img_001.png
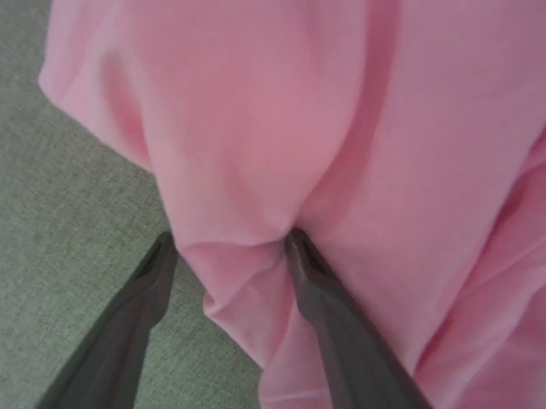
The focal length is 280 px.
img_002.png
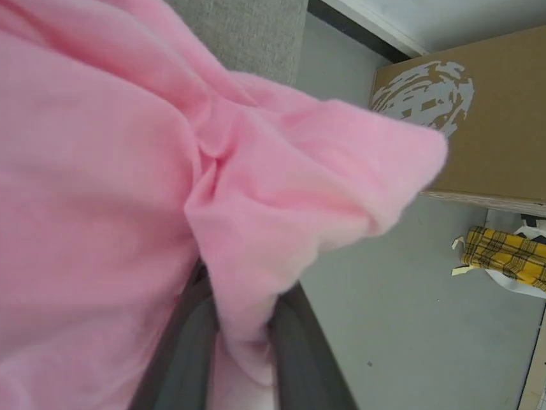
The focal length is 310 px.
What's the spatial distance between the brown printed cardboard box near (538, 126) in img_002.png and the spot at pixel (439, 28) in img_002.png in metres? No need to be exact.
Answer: ~0.23 m
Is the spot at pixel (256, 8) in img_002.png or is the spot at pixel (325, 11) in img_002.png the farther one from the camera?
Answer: The spot at pixel (325, 11) in img_002.png
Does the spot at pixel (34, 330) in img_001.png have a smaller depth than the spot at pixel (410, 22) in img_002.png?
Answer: Yes
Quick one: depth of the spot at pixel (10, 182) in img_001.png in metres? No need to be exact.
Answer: ~0.11 m
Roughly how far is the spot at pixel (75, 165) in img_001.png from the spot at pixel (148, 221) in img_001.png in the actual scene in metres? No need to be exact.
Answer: ~0.04 m
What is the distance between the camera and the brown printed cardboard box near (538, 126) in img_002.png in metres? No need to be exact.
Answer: ~0.46 m
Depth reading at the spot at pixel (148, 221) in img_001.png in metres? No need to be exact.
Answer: ~0.11 m
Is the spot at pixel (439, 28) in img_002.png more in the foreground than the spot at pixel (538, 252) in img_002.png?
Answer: Yes
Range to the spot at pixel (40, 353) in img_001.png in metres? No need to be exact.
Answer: ~0.12 m
